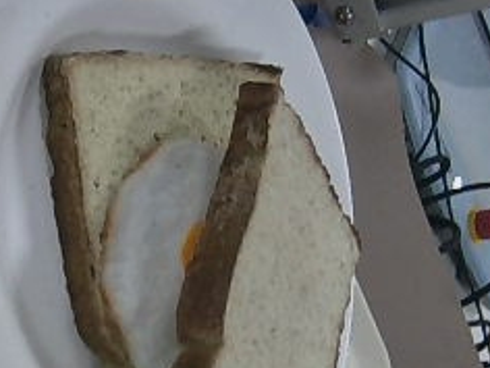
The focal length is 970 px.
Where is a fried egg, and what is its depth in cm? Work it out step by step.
Pixel: (158, 208)
Edges: (128, 349), (174, 140)
Apparent span = sqrt((174 - 128)**2 + (349 - 140)**2) = 214 px
Real span ~ 6.4 cm
Distance from the camera = focal length * real span / apparent span = 970 * 6.4 / 214 = 29.0 cm
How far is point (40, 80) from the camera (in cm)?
26.2
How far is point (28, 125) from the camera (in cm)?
26.0
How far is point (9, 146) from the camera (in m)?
0.254
